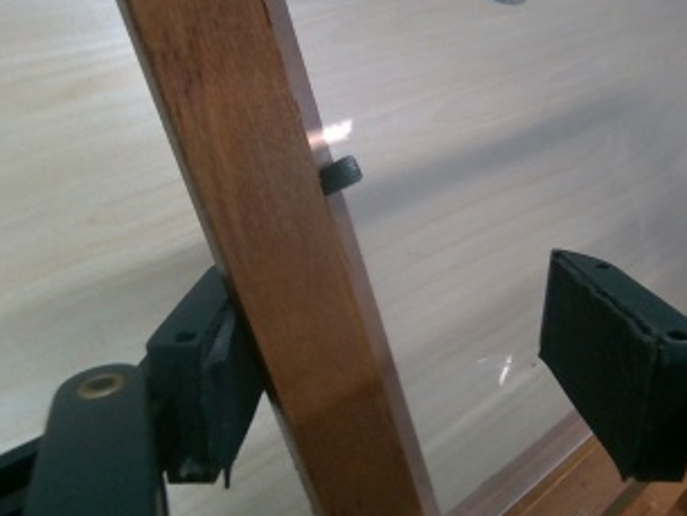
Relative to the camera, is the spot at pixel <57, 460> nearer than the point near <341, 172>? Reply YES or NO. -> YES
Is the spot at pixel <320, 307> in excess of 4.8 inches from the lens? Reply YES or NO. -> NO
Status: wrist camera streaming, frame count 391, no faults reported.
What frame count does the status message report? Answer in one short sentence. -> The reported frame count is 391.
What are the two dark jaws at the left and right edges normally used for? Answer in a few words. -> Gripping and holding objects
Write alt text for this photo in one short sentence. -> A brown wooden bar runs between two dark gripper fingers above a pale surface with a wood-like grain.
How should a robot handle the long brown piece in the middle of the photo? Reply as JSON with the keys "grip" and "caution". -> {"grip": "Close the jaws evenly on its two long sides", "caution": "Avoid scratching the finish or hitting the small dark piece sticking out of its side"}
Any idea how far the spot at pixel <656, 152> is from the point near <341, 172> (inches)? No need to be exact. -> Going straight from the spot at pixel <656, 152> to the point near <341, 172> covers 11 inches.
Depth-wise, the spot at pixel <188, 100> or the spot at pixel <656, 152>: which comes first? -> Comparing the spot at pixel <188, 100> with the spot at pixel <656, 152>, the nearer to the camera is the spot at pixel <188, 100>.
